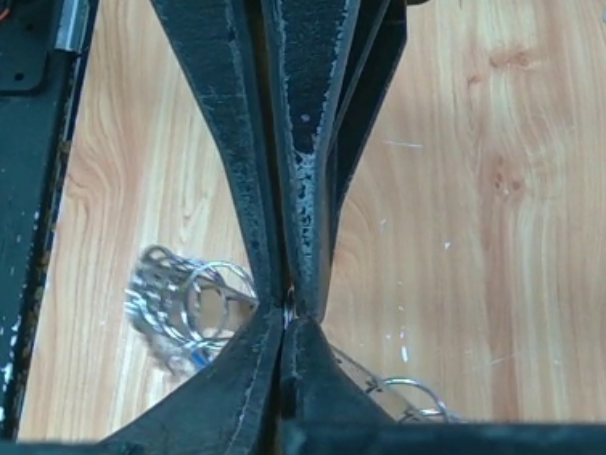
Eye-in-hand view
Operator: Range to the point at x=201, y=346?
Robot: ~38.6 cm
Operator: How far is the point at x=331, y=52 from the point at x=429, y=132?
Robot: ~32.5 cm
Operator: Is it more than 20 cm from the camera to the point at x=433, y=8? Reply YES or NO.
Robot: YES
